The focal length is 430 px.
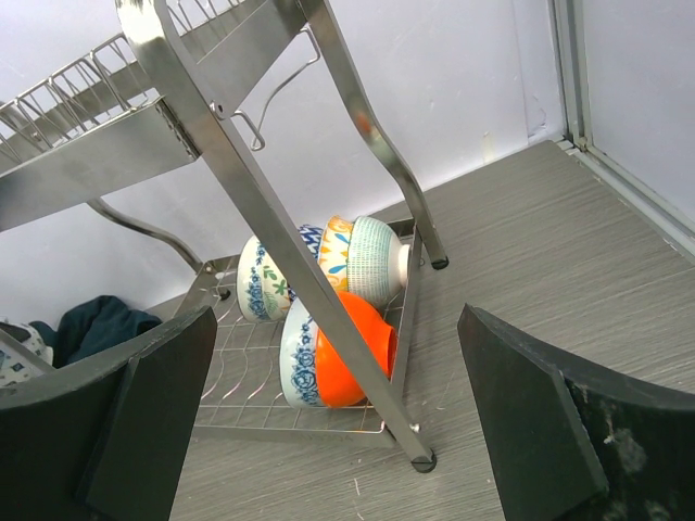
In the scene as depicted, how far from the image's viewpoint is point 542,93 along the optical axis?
2.113 feet

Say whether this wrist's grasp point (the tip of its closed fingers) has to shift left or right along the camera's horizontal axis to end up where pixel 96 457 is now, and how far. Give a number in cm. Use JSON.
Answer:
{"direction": "left", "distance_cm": 4.5}

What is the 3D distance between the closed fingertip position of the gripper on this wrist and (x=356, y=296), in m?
0.264

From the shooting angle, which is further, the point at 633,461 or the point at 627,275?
the point at 627,275

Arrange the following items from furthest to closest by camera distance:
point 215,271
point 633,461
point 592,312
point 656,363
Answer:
point 215,271 → point 592,312 → point 656,363 → point 633,461

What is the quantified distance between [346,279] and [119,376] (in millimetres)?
364

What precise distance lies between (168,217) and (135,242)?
8.6 cm

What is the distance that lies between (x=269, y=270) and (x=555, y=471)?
16.75 inches

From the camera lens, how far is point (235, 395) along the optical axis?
0.559 m

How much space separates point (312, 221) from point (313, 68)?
25.4 cm

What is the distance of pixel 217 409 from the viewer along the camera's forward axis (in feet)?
1.822

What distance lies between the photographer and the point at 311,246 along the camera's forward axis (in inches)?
18.32

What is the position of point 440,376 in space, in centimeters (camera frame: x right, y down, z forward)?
(10.4, 11.7, 45.0)

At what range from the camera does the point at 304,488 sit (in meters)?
0.425

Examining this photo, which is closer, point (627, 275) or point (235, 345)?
point (627, 275)

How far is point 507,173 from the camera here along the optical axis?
643mm

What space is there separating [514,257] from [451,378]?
178 millimetres

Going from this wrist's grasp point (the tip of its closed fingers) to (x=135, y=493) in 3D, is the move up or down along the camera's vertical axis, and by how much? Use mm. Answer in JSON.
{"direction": "down", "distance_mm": 33}

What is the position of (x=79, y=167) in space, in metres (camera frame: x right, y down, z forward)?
(-0.135, -0.050, 0.217)

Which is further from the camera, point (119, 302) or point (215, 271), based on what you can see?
point (119, 302)

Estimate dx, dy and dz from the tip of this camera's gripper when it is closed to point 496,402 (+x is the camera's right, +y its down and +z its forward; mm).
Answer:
(44, 19, -34)

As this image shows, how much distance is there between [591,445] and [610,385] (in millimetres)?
12

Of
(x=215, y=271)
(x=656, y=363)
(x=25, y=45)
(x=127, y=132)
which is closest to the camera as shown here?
(x=127, y=132)

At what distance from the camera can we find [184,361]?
0.401ft

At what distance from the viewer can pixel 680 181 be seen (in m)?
0.495

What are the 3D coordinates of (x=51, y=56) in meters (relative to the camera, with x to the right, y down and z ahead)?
(-0.390, -0.280, 0.567)

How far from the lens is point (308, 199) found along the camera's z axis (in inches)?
28.65
